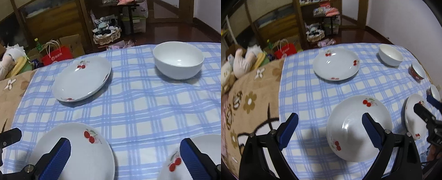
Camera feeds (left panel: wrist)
Compute the depth of the checked tablecloth seen at [148, 108] in camera coordinates. In m, please. Round it. Answer in JSON.
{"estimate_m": 0.28}

Give me the depth of the surface at [164, 177]. In m, please. Round it. Answer in JSON.
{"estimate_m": 0.17}

Can you measure the surface at [184, 116] to the checked tablecloth seen at [148, 108]? In m, please. Round it. Answer in JSON.
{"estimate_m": 0.08}

Using depth, how far is the surface at [164, 177] from the surface at [67, 178]? In m, please. Round it. Answer in JSON.
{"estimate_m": 0.18}

Between the surface at [69, 7] and the surface at [118, 101], how far is it? In m, please. Round it. Answer in JSON.
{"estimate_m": 1.29}

is the surface at [210, 57] more distant from the lens than the surface at [47, 52]
Answer in JSON.
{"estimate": false}

Depth reading at the surface at [67, 178]? In m, please. Round it. Answer in JSON.
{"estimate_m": 0.22}

Does the surface at [184, 116] or the surface at [69, 7] sit farther from the camera? Answer in JSON.
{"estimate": "surface at [69, 7]"}

